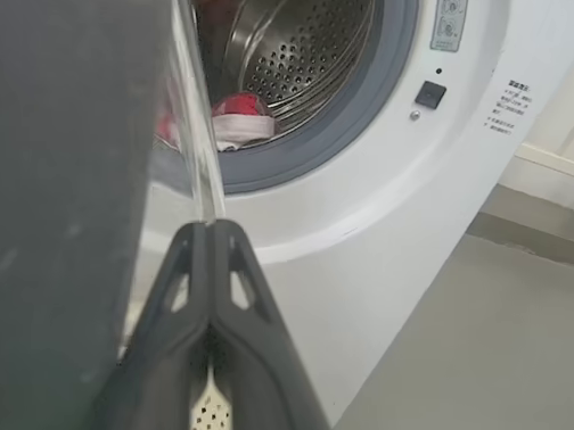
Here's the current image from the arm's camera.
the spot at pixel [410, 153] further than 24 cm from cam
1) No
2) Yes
2
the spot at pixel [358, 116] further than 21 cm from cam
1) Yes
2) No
1
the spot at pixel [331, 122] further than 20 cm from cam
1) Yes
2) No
1
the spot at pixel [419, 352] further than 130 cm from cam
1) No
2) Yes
1
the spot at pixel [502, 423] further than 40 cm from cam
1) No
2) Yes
2
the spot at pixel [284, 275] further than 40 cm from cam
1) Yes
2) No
1
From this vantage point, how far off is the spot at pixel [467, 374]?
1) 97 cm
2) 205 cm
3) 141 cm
1
